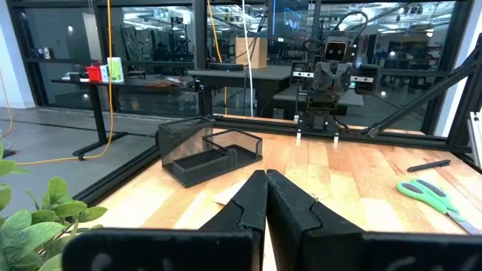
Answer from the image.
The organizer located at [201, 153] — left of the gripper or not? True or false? true
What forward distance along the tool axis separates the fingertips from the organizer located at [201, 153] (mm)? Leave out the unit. 396
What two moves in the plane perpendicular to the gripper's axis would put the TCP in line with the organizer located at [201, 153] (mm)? 103 left, then 161 down
